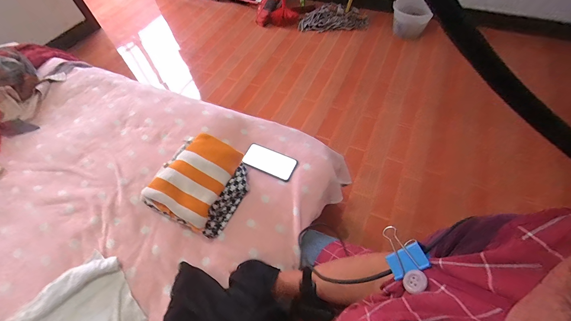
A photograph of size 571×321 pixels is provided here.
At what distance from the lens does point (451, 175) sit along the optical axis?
130.8 centimetres

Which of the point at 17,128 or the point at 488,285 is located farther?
the point at 17,128

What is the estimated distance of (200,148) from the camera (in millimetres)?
685

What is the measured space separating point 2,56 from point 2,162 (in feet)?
1.35

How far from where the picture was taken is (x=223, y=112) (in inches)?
33.99

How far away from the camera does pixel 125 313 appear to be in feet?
1.85

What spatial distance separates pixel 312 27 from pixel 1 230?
218.9 cm

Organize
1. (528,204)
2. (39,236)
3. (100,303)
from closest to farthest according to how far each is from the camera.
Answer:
1. (100,303)
2. (39,236)
3. (528,204)

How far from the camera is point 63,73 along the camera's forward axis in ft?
3.30

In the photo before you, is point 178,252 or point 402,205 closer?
point 178,252

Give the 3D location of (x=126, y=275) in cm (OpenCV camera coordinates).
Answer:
(-38.7, 28.1, 61.0)

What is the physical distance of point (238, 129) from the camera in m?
0.82

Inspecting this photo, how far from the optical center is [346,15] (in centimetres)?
209.1

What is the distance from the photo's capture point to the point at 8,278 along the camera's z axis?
1.958 feet

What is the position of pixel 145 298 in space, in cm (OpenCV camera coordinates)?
(-33.2, 32.8, 59.5)

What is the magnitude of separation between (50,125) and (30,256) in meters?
0.48

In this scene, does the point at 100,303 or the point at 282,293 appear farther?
the point at 100,303

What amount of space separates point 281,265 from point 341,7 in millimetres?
2203

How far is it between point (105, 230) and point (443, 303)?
0.76 meters

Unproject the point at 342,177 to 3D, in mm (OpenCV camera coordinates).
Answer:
(223, 65, 973)

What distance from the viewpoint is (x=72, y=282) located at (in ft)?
1.84

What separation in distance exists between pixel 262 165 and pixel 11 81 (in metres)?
0.97

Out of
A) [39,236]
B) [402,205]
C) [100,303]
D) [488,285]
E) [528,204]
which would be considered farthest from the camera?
[402,205]
